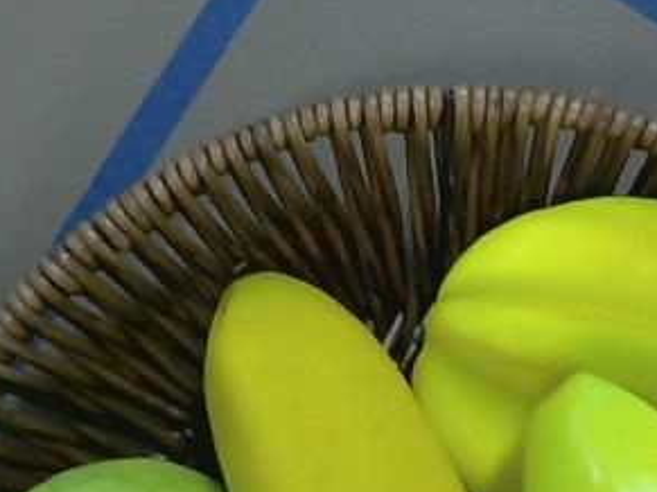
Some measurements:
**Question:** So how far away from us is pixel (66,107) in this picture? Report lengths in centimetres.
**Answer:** It's roughly 25.5 centimetres from the lens.

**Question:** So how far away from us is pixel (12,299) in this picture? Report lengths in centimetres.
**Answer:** It's roughly 21.1 centimetres from the lens.

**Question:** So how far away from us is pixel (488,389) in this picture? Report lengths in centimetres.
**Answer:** It's roughly 18.2 centimetres from the lens.

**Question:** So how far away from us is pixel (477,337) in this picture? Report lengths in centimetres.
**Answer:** It's roughly 18.3 centimetres from the lens.

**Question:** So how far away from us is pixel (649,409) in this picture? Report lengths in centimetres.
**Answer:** It's roughly 16.5 centimetres from the lens.

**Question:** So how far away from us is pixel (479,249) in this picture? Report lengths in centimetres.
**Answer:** It's roughly 19.4 centimetres from the lens.

